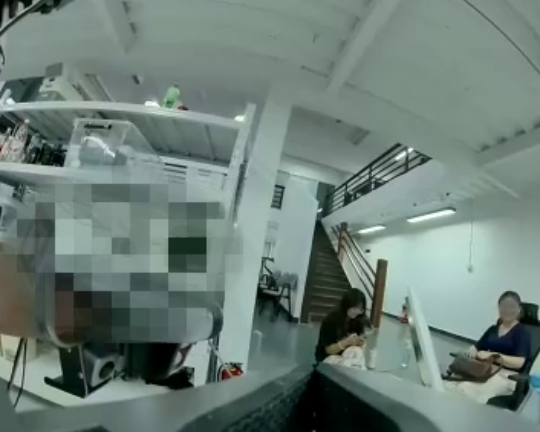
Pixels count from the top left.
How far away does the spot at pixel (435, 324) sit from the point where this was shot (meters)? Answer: 3.31 m
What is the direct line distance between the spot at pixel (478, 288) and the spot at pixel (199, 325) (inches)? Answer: 170 in
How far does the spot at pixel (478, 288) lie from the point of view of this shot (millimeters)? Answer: 2636 mm
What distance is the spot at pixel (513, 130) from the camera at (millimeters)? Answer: 1576 mm
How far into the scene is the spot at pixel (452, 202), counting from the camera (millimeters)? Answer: 3603 mm
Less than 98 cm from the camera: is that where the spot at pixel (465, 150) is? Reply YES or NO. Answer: NO
